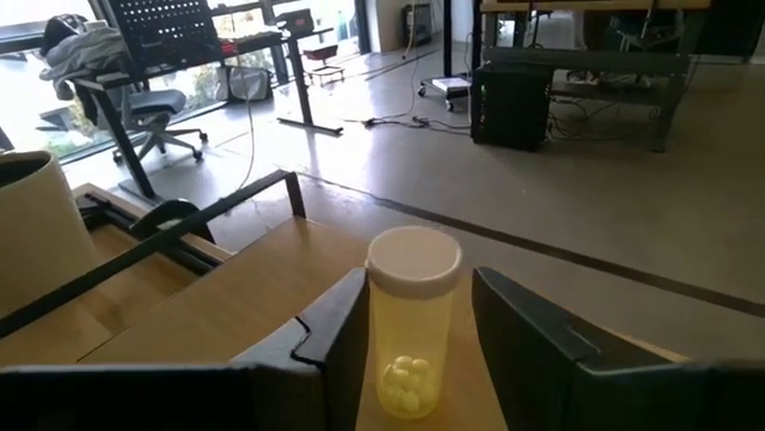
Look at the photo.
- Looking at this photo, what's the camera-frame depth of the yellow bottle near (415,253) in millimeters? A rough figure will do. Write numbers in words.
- one hundred six millimetres
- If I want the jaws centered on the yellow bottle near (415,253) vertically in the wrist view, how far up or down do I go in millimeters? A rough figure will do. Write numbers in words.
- nine millimetres up
